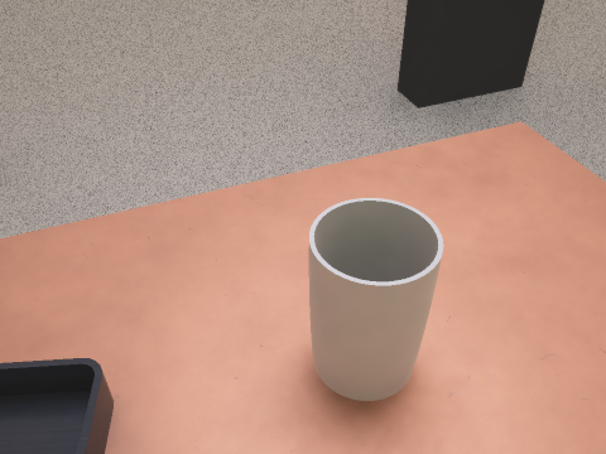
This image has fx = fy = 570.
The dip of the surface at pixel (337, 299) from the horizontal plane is 90 deg.
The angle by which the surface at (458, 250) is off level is 0 deg.
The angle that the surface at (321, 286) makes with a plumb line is 0 deg.
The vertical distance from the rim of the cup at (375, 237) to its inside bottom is 97 millimeters.
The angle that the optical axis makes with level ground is 40 deg.
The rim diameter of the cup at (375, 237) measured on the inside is 63 millimeters.
